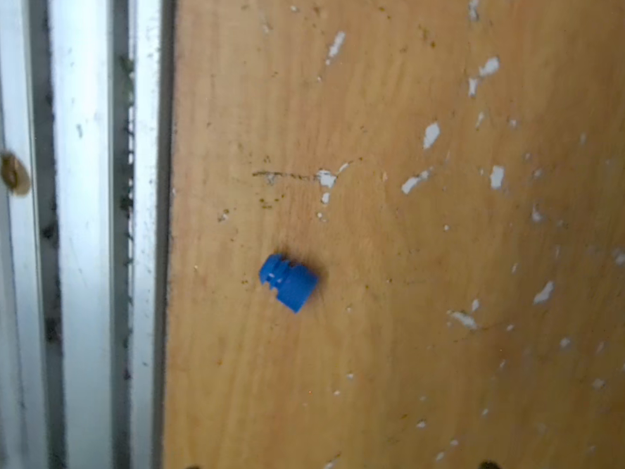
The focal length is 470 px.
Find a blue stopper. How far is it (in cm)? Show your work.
Position in the image: (283, 274)
Endpoints: (263, 264), (309, 296)
Apparent size = √((309 − 263)² + (296 − 264)²) = 56 px
Real size ≈ 2.2 cm
Distance = focal length × real size / apparent size = 470 × 2.2 / 56 = 18.5 cm
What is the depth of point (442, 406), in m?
0.20
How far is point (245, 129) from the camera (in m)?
0.18
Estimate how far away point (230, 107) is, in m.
0.18
